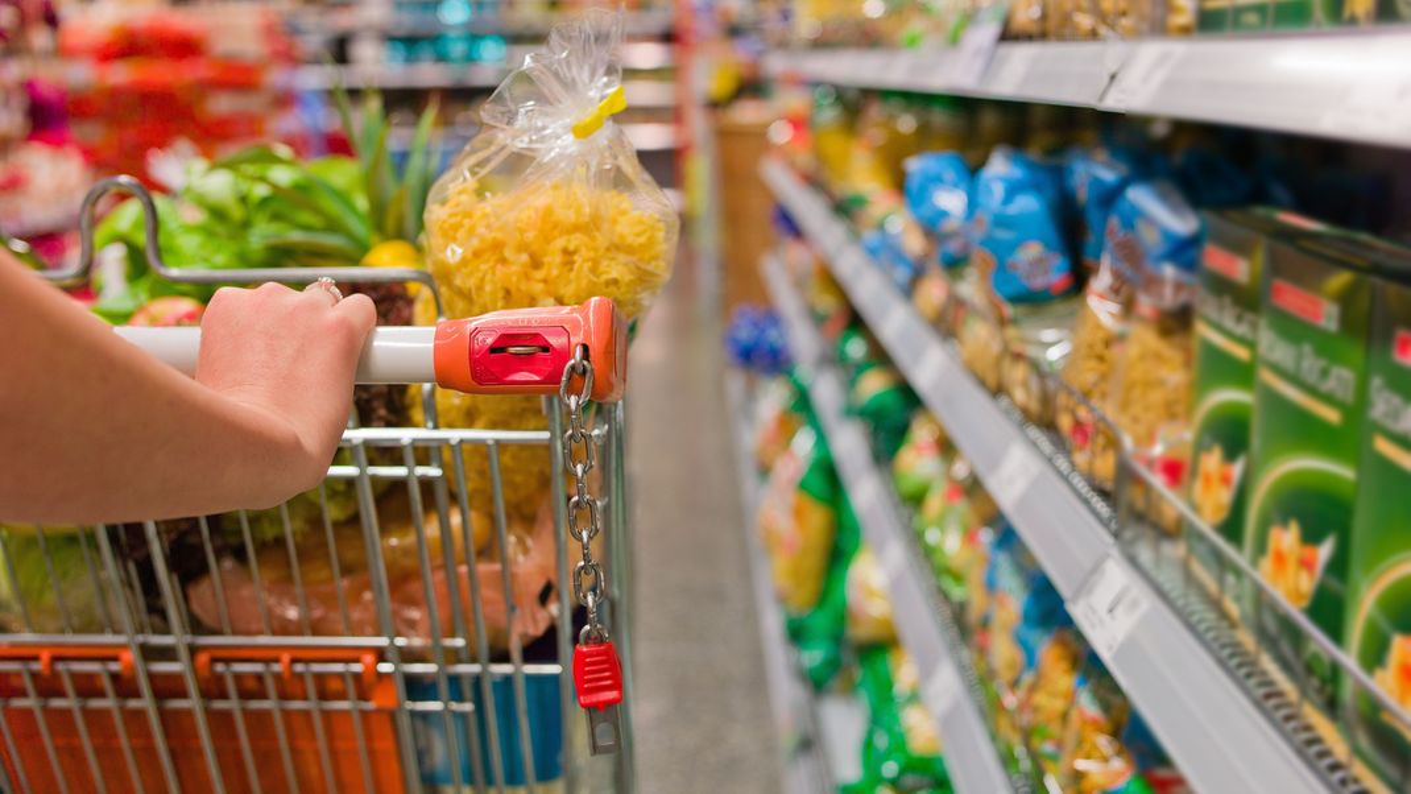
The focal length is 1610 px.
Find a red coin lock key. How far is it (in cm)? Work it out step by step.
Location: (599, 691)
Edges: (592, 642), (605, 752)
Size in pixels = sqrt((605 - 592)^2 + (752 - 642)^2) = 111 px
Actual size ≈ 5.7 cm
Depth = focal length * actual size / size in pixels = 1610 * 5.7 / 111 = 82.7 cm
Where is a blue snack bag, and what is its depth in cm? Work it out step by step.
Location: (1021, 228)
Edges: (1004, 147), (1034, 302)
Size in pixels = sqrt((1034 - 1004)^2 + (302 - 147)^2) = 158 px
Actual size ≈ 12.6 cm
Depth = focal length * actual size / size in pixels = 1610 * 12.6 / 158 = 128.4 cm
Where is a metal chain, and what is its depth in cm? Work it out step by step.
Location: (582, 496)
Edges: (576, 350), (592, 640)
Size in pixels = sqrt((592 - 576)^2 + (640 - 350)^2) = 290 px
Actual size ≈ 14.6 cm
Depth = focal length * actual size / size in pixels = 1610 * 14.6 / 290 = 81.1 cm
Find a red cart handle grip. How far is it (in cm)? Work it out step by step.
Location: (533, 350)
Edges: (437, 358), (625, 343)
Size in pixels = sqrt((625 - 437)^2 + (358 - 343)^2) = 189 px
Actual size ≈ 9.3 cm
Depth = focal length * actual size / size in pixels = 1610 * 9.3 / 189 = 79.2 cm
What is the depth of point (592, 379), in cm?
78.1
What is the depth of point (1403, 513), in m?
0.777
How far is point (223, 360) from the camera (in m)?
0.736
